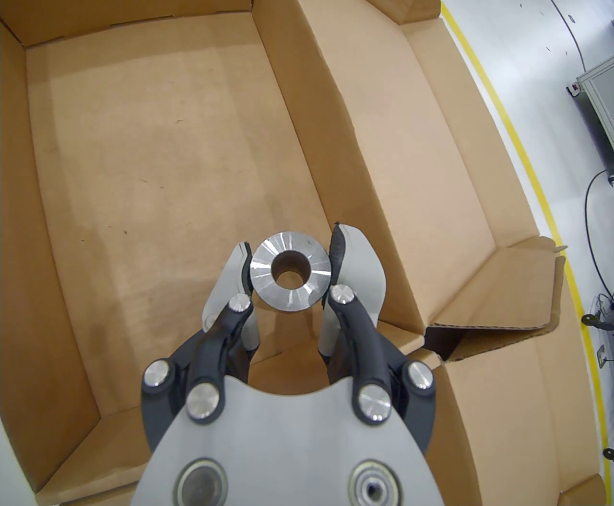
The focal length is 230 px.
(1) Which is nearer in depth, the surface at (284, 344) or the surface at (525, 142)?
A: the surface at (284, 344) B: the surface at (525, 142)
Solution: A
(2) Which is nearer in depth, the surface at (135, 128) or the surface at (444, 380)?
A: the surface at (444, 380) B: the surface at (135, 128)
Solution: A
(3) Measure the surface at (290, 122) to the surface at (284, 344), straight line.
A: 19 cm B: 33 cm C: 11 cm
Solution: A
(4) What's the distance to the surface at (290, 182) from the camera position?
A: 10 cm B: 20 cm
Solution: B
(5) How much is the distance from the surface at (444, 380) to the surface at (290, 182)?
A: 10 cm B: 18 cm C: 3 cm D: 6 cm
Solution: B
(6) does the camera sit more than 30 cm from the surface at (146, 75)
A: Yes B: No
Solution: B
